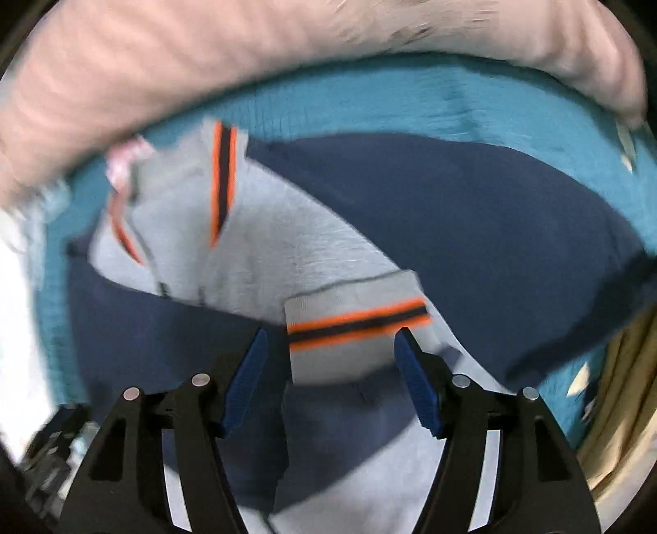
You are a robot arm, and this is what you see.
Q1. The teal bedspread at column 410, row 106 from the spot at column 483, row 121, distance?
A1. About 2.7 inches.

